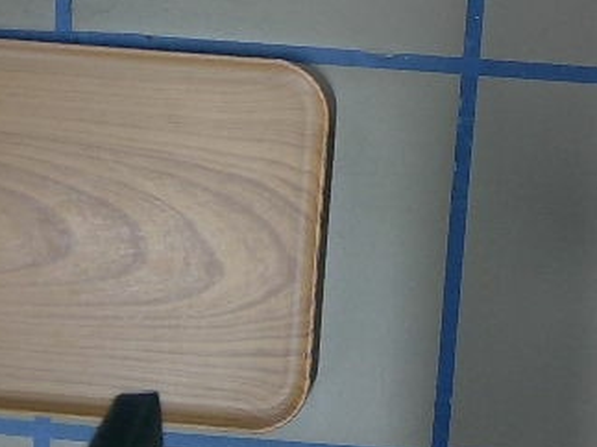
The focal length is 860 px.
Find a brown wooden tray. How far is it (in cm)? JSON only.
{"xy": [52, 226], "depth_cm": 51.7}
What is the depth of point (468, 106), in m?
0.510
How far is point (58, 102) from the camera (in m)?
0.512
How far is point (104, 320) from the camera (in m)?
0.520
